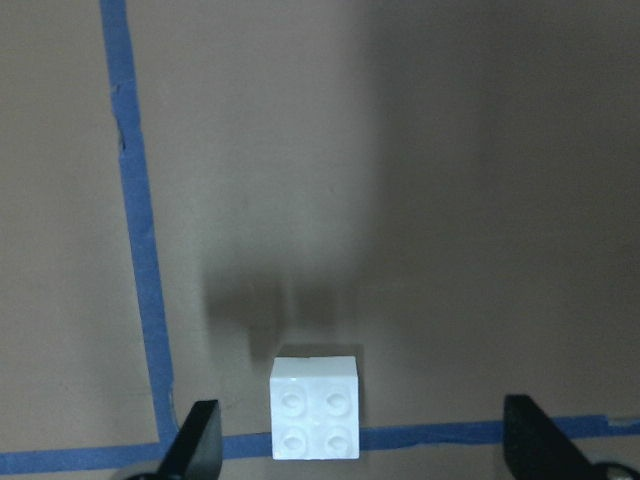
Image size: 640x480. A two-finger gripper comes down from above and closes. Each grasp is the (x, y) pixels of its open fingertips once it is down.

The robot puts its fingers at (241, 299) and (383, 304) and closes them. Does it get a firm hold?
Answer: No

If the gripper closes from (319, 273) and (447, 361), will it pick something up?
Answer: No

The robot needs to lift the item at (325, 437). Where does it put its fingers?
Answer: [[247, 400], [385, 397]]

